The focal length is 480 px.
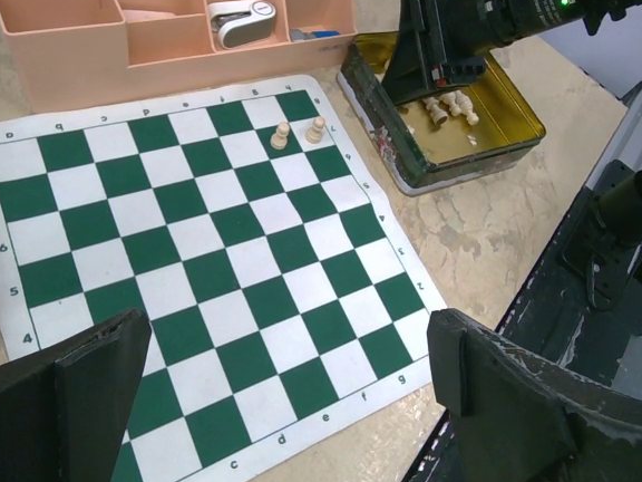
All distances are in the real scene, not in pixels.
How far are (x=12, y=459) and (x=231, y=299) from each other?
30.1cm

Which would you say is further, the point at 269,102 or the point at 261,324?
the point at 269,102

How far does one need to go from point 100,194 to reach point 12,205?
2.48 inches

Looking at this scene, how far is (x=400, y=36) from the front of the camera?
17.54 inches

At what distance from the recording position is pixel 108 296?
1.161 feet

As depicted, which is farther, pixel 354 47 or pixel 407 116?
pixel 407 116

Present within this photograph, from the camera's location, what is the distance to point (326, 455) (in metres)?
0.350

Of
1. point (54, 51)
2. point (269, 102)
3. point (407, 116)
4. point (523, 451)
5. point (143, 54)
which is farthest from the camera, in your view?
point (407, 116)

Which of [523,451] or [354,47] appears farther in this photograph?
[354,47]

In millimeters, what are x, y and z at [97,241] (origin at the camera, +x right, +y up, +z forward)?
(-174, 0, 370)

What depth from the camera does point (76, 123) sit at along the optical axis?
41.1 cm

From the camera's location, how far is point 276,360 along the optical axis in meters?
0.370

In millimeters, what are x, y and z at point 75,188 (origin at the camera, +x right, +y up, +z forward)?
(-199, 43, 384)

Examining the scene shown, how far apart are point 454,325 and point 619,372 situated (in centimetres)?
41.6

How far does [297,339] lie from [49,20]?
335mm

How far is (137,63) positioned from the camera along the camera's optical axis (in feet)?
1.441

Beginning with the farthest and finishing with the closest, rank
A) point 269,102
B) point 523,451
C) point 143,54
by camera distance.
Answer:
point 269,102 > point 143,54 > point 523,451

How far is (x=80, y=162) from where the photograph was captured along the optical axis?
0.396 meters

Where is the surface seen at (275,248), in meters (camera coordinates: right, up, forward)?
(-0.039, -0.006, 0.412)

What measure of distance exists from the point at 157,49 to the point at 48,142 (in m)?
0.129

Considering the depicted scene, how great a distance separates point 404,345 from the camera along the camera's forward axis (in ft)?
1.337

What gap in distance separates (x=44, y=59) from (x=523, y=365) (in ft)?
1.312

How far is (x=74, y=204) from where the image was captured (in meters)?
0.378
